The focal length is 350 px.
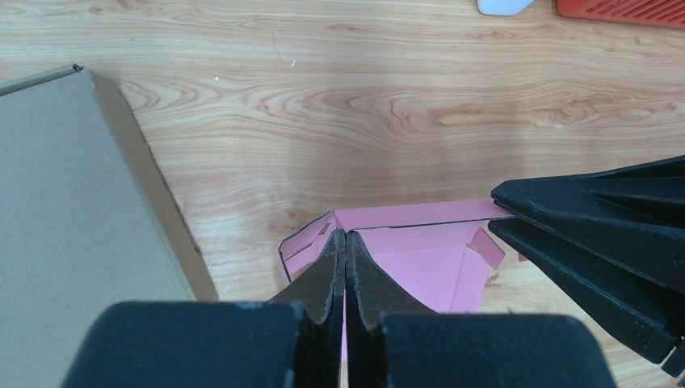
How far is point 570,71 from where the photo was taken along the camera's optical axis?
1.175 ft

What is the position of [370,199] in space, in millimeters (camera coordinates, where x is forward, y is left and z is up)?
(308, -19, -2)

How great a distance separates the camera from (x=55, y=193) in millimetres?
227

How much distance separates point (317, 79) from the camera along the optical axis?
0.303 metres

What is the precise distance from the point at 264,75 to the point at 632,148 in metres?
0.385

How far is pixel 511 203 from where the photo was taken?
15.3cm

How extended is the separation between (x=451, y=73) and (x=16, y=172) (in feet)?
1.131

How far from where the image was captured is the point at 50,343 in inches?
8.83

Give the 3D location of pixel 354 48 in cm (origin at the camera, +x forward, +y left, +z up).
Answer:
(31.1, -0.5, 13.2)

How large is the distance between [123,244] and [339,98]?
201mm

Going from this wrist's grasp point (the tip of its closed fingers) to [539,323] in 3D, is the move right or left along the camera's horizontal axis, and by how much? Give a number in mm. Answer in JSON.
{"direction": "right", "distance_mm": 19}

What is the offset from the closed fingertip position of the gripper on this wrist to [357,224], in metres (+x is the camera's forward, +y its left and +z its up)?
(0.003, -0.005, 0.006)

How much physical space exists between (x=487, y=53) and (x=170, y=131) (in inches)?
11.70

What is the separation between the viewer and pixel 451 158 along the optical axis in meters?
0.325

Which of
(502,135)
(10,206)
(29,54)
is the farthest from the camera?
(502,135)

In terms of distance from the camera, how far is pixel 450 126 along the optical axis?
1.072 feet

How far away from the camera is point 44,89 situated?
9.06 inches

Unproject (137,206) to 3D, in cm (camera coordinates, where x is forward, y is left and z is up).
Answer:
(23.8, 14.5, -0.6)

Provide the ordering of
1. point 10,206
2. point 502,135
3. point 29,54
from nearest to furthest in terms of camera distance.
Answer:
point 10,206 < point 29,54 < point 502,135

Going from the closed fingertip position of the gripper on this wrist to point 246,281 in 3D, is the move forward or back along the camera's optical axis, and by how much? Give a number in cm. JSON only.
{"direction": "forward", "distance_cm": 13.3}

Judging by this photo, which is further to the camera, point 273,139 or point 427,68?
point 427,68

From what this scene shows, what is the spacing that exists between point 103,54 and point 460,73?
304mm

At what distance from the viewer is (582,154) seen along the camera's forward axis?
356mm

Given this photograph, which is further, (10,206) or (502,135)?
(502,135)

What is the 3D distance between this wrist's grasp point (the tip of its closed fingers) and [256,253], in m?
0.158

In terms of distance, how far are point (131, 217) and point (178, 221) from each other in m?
0.034
